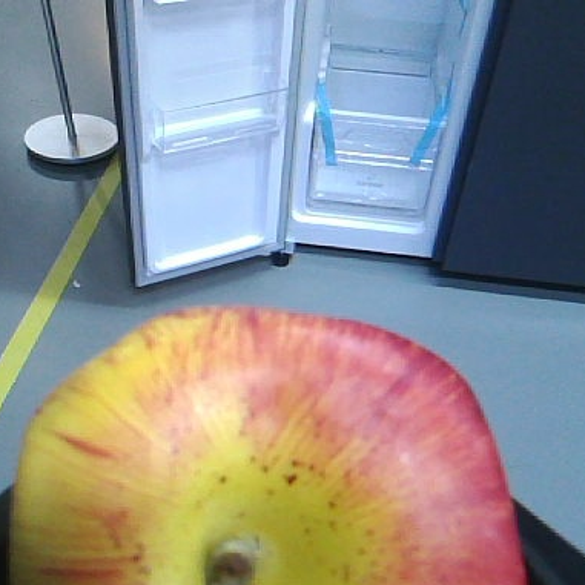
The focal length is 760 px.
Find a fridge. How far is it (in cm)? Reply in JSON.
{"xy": [286, 123], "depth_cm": 159.6}
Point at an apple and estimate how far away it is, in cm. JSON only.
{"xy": [266, 538], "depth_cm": 9.2}
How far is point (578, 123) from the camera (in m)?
1.544
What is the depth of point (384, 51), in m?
2.010
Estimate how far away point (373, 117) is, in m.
1.724
